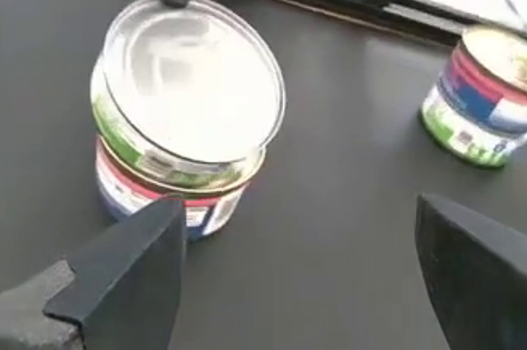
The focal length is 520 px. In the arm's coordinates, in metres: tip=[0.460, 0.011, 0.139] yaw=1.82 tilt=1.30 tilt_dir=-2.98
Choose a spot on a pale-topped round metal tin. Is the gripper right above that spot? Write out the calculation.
Pale-topped round metal tin: pixel (188, 60)
Going straight down, the gripper lands: below the picture
Gap right in the picture: about -0.028 m
Gap up in the picture: about 0.133 m
Picture right, in the arm's axes = (cos(yaw), sin(yaw)) = (cos(1.82), sin(1.82)) = (-0.247, 0.969)
Picture up, in the arm's axes = (-sin(yaw), cos(yaw)) = (-0.969, -0.247)
Move = gap right * picture right + gap up * picture up = -0.028 * (-0.247, 0.969) + 0.133 * (-0.969, -0.247) = (-0.122, -0.060) m
Goal = tip + move = (0.460, 0.011) + (-0.122, -0.060) = (0.338, -0.049) m
Distance to move = sqrt((-0.122)^2 + (-0.060)^2) = 0.136 m
Lined up (within 0.02 m)? 0.136 >= 0.02, so no
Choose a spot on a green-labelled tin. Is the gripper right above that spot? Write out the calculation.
Green-labelled tin: pixel (481, 146)
Going straight down, the gripper lands: below the picture
Gap right in the picture: about 0.200 m
Gap up in the picture: about 0.232 m
Picture right, in the arm's axes = (cos(yaw), sin(yaw)) = (cos(1.82), sin(1.82)) = (-0.247, 0.969)
Picture up, in the arm's axes = (-sin(yaw), cos(yaw)) = (-0.969, -0.247)
Move = gap right * picture right + gap up * picture up = 0.200 * (-0.247, 0.969) + 0.232 * (-0.969, -0.247) = (-0.274, 0.136) m
Goal = tip + move = (0.460, 0.011) + (-0.274, 0.136) = (0.186, 0.147) m
Distance to move = sqrt((-0.274)^2 + 0.136^2) = 0.306 m
Lined up (within 0.02 m)? 0.306 >= 0.02, so no
